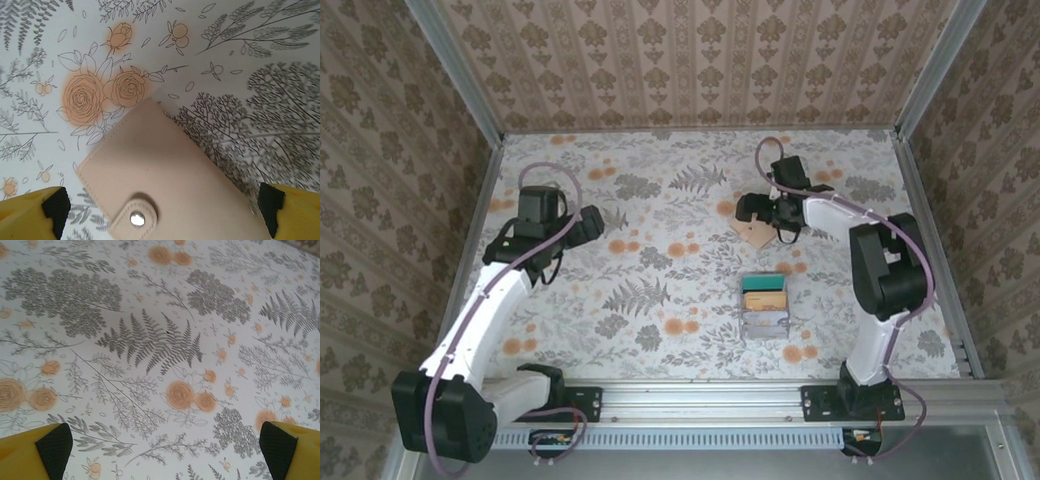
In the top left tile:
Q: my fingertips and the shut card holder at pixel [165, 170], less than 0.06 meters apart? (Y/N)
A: Y.
